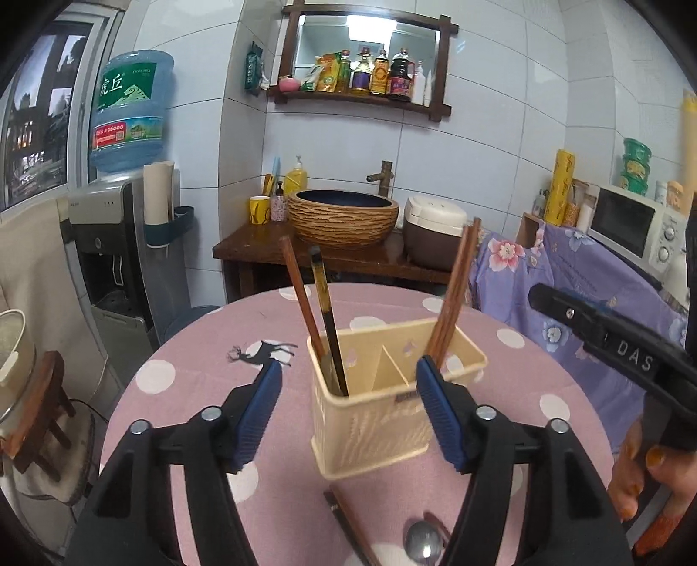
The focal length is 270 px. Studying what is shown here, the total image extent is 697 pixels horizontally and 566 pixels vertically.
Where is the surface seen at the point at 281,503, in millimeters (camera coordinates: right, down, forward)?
(-68, 213, 200)

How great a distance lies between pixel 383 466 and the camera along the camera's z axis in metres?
0.253

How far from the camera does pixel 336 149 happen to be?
1.025m

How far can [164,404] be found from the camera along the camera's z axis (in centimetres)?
27.2

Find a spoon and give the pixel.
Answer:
(423, 542)

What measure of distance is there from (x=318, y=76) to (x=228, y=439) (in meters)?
1.161

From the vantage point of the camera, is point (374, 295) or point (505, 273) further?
point (505, 273)

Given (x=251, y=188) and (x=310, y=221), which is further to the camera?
(x=251, y=188)

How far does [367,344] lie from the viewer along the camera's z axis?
0.234 meters

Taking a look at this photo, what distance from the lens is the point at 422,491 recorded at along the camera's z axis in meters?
0.225

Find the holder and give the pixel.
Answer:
(370, 418)

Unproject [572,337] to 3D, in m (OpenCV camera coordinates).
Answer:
(0.781, 0.158, 0.683)

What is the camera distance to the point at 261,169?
1.059 m

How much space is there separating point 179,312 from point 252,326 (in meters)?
0.619

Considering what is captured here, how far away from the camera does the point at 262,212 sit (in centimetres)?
99.3

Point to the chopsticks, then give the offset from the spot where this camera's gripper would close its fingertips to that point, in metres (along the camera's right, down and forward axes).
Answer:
(453, 301), offset (0.101, -0.026, 0.113)

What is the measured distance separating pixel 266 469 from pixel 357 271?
24.25 inches

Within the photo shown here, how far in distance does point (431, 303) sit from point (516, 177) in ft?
3.137

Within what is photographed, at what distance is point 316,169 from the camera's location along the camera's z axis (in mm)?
1067

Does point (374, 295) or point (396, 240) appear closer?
point (374, 295)
